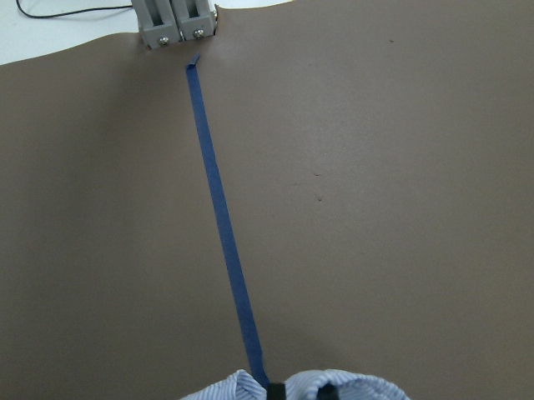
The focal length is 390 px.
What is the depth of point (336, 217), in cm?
28.6
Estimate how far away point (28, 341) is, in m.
0.259
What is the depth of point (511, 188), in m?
0.289
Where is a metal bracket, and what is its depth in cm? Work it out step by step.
Location: (168, 21)
Endpoints: (138, 24), (216, 24)
Apparent size = 216 − 138 = 78 px
True size ≈ 6.8 cm
Distance = focal length × true size ÷ apparent size = 390 × 6.8 ÷ 78 = 34.0 cm
